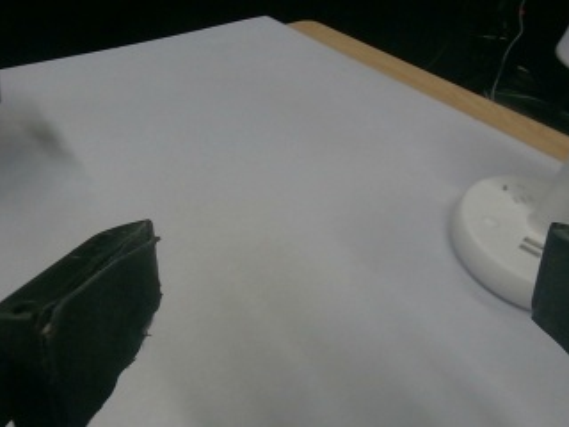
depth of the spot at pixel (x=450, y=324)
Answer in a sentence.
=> The depth of the spot at pixel (x=450, y=324) is 23.9 cm.
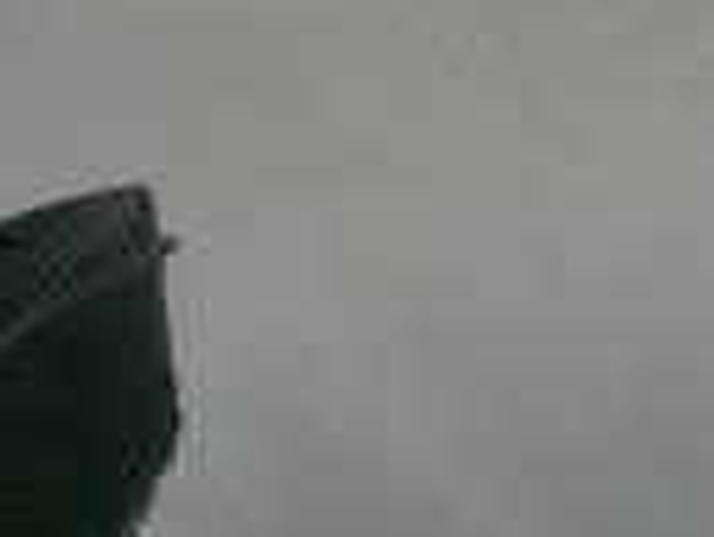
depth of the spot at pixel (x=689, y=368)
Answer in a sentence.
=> The depth of the spot at pixel (x=689, y=368) is 16.5 cm.
